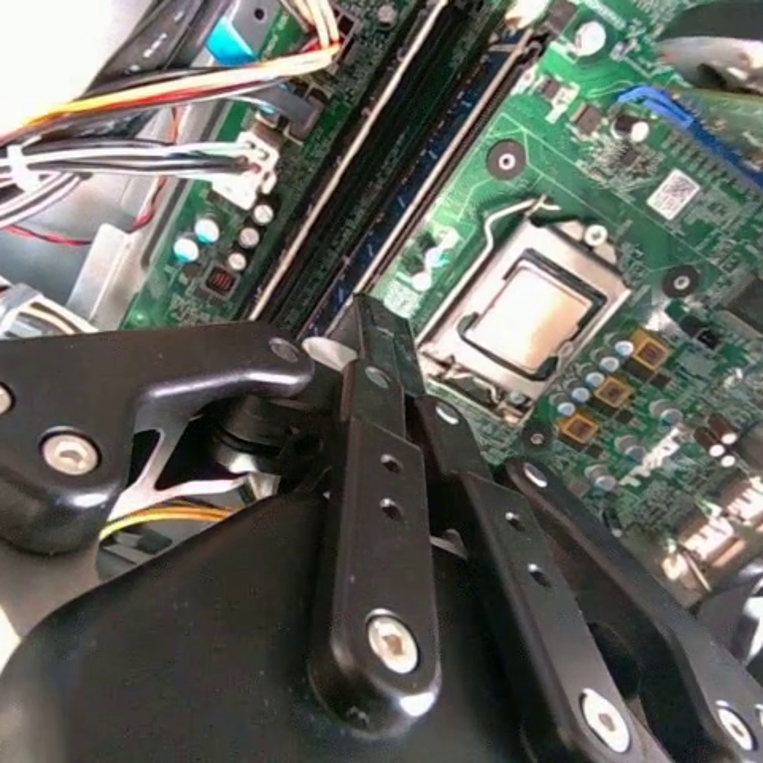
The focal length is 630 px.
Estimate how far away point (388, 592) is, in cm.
7.1
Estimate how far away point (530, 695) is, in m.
0.070
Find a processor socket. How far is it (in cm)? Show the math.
Pixel: (534, 301)
Edge pixels: (457, 390), (582, 244)
Apparent size = √((582 - 457)² + (390 - 244)²) = 192 px
Actual size ≈ 6.6 cm
Distance from the camera = focal length · actual size / apparent size = 630 · 6.6 / 192 = 21.7 cm
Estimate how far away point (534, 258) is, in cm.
20.5
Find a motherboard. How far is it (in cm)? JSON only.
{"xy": [598, 231], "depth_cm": 20.1}
